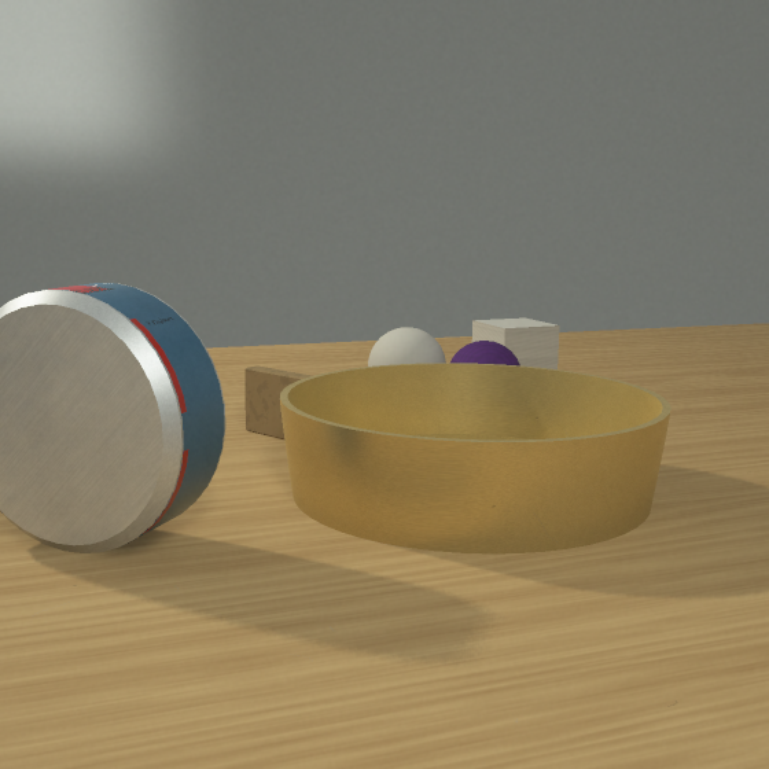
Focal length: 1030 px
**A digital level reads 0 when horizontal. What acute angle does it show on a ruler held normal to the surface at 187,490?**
29 degrees

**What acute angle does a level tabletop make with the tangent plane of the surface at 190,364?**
61 degrees

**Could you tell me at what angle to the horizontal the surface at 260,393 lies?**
90 degrees

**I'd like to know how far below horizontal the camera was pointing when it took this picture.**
11 degrees

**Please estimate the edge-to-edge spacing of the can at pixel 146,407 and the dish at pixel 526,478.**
1.2 in

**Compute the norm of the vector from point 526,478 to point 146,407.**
4.8 in

